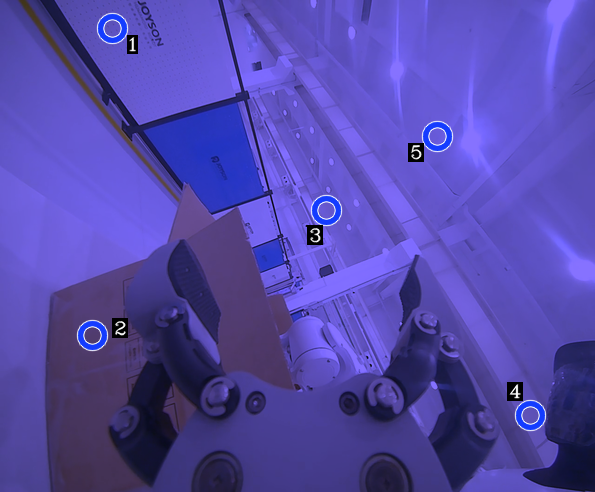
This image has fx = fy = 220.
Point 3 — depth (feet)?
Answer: 31.1 feet.
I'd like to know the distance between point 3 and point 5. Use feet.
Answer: 15.6 feet.
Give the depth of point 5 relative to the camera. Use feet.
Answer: 18.7 feet.
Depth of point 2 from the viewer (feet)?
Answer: 0.8 feet.
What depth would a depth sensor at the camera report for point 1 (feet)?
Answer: 4.5 feet.
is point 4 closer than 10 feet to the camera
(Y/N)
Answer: N.
